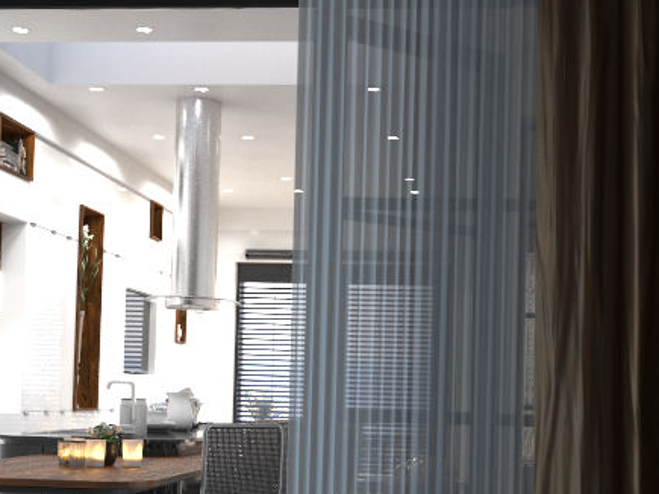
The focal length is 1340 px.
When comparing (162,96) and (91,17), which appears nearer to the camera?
(91,17)

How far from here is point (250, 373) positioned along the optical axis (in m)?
16.3

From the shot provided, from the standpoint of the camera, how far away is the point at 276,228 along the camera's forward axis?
16033mm

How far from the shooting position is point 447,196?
297cm

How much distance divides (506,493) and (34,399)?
7.99 m

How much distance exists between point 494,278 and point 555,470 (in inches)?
17.9

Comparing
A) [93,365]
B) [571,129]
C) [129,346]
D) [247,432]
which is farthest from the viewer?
[129,346]

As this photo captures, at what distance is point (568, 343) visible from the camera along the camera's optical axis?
2.77 meters

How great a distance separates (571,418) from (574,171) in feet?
1.70

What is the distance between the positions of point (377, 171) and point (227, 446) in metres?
2.85

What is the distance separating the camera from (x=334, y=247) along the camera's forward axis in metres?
3.01

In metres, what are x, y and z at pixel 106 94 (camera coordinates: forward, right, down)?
(10.20, -1.67, -1.14)

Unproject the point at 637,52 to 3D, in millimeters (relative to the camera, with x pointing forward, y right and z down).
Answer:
(2846, 647, -408)

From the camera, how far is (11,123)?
993 centimetres

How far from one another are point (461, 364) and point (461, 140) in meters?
0.50

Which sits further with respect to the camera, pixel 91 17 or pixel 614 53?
pixel 91 17

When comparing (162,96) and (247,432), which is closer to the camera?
(247,432)

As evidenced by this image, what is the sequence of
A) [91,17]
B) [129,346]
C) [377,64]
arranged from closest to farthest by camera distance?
[377,64]
[91,17]
[129,346]

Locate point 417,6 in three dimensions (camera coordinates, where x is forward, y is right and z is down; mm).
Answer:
(3051, 198, -537)

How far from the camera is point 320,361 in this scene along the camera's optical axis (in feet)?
9.71

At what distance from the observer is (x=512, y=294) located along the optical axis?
2.93 m

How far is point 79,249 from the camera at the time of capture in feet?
37.6

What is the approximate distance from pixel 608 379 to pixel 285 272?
13.4 metres
